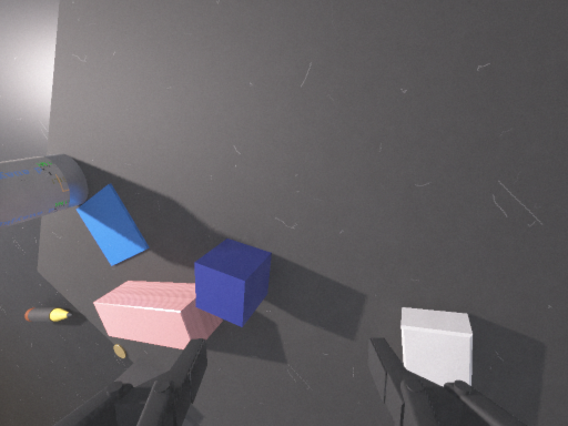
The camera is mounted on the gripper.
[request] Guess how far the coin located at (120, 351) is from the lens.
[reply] 31.5 cm.
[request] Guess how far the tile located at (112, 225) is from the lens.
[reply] 24.2 cm.
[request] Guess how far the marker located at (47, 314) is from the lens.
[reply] 32.8 cm.
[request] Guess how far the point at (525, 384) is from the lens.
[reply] 14.9 cm.
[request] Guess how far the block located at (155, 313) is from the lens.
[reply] 20.3 cm.
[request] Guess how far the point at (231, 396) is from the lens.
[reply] 26.2 cm.
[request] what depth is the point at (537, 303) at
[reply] 13.4 cm.
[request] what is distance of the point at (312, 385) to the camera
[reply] 21.4 cm.
